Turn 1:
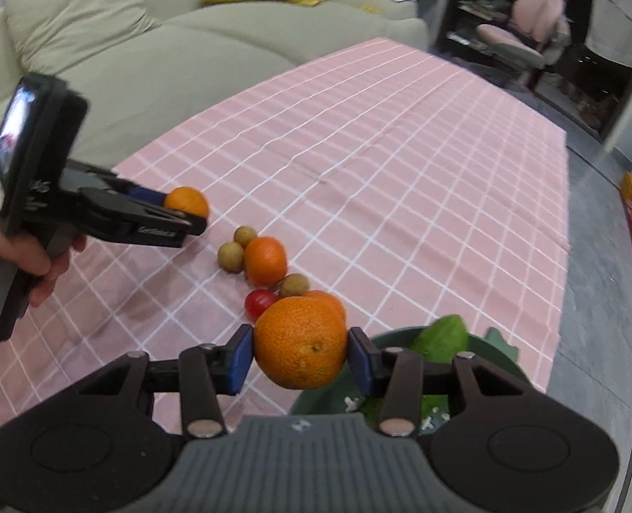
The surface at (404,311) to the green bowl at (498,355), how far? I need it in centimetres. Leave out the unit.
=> 11
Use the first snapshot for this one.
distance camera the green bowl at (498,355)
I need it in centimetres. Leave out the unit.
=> 20
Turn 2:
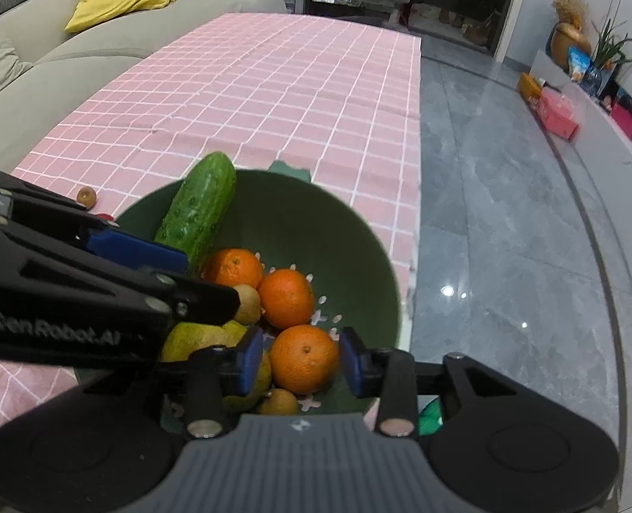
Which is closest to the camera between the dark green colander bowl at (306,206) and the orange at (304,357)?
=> orange
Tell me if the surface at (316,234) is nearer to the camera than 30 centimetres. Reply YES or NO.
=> YES
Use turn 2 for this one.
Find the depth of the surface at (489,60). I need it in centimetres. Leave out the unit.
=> 202
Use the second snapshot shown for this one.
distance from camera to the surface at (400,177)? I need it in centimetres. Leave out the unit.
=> 36
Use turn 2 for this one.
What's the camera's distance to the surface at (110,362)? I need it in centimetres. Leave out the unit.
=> 7
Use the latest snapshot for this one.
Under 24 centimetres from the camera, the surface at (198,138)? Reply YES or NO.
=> NO
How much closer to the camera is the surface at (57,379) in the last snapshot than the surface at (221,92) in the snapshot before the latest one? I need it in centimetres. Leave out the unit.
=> 33
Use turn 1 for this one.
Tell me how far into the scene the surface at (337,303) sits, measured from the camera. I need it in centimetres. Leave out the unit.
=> 25
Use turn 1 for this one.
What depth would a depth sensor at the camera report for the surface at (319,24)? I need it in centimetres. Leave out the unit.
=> 80
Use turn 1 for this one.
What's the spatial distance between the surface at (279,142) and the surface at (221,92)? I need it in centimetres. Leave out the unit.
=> 21
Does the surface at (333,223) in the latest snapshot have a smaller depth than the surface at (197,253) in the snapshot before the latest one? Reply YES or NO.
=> YES
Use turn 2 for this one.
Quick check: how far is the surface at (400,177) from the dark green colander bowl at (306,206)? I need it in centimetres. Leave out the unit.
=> 17
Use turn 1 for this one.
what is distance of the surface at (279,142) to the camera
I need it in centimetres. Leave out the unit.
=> 42
